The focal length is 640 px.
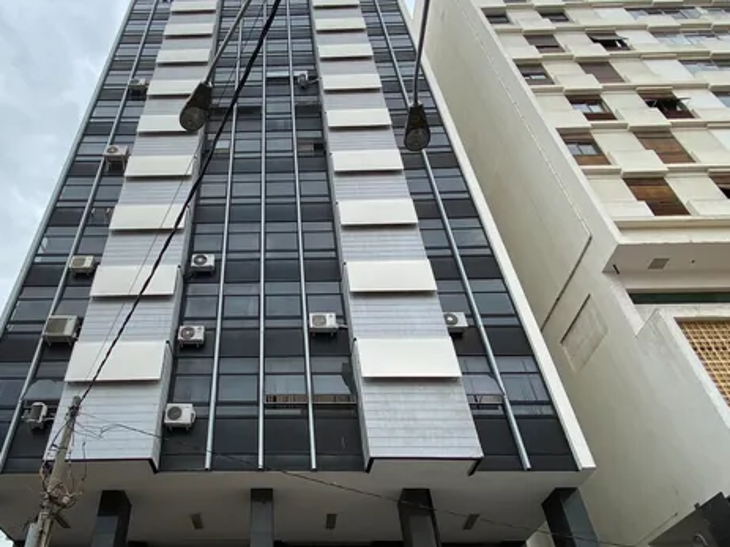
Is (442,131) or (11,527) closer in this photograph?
(11,527)

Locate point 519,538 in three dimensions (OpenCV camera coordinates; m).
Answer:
(4.48, 8.03, 20.37)

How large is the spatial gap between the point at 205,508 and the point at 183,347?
189 inches

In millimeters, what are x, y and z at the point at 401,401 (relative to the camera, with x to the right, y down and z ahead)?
(853, 3508, 17906)

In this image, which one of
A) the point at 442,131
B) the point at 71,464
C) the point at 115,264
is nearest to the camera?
the point at 71,464

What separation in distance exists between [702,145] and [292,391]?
18921 millimetres

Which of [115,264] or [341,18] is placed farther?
[341,18]

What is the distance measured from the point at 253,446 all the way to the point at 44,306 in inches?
348

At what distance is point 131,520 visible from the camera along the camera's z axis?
18152 millimetres

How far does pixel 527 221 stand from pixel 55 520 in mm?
21985

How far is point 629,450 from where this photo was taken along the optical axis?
20.5 meters

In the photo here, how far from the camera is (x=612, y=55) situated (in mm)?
31584

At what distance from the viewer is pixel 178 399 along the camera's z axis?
17863 millimetres

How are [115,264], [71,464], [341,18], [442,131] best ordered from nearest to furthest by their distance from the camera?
1. [71,464]
2. [115,264]
3. [442,131]
4. [341,18]

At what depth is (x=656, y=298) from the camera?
22534 mm

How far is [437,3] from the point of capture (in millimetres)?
39567

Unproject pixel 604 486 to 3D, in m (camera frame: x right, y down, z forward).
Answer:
(7.29, 6.70, 21.61)

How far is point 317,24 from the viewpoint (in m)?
33.5

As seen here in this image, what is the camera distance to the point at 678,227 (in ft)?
74.1

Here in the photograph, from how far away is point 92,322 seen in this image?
18.6 meters

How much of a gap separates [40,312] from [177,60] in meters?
15.8

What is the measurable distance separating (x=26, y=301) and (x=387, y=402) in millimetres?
12349
